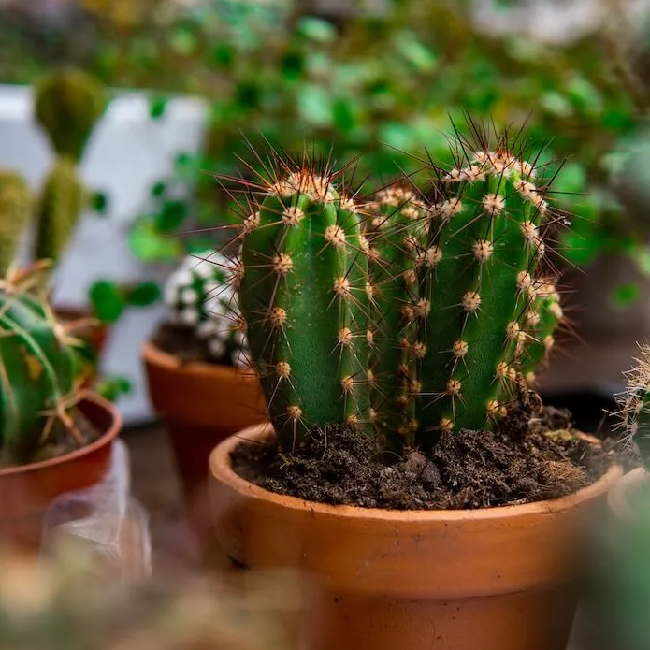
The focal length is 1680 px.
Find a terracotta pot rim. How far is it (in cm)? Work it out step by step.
Pixel: (382, 512)
Opposite edges: (210, 472), (604, 493)
Size in pixels = sqrt((604 - 210)**2 + (493 - 472)**2) = 395 px
True size ~ 9.9 cm
Distance from the camera = focal length * true size / size in pixels = 1680 * 9.9 / 395 = 42.1 cm
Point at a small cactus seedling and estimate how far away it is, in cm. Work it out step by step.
Pixel: (479, 289)
Opposite edges: (456, 427), (501, 140)
Size in pixels = sqrt((501 - 456)**2 + (427 - 140)**2) = 291 px
True size ~ 7.5 cm
Distance from the camera = focal length * true size / size in pixels = 1680 * 7.5 / 291 = 43.3 cm
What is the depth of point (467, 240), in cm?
42.8
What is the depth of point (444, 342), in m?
0.44
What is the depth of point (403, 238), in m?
0.45
